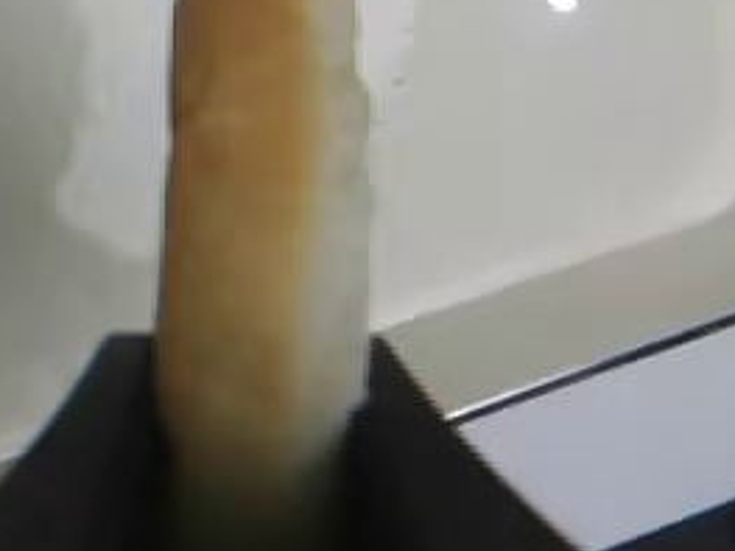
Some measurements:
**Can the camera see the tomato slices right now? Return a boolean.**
false

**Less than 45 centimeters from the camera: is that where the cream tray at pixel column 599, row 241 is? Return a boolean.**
true

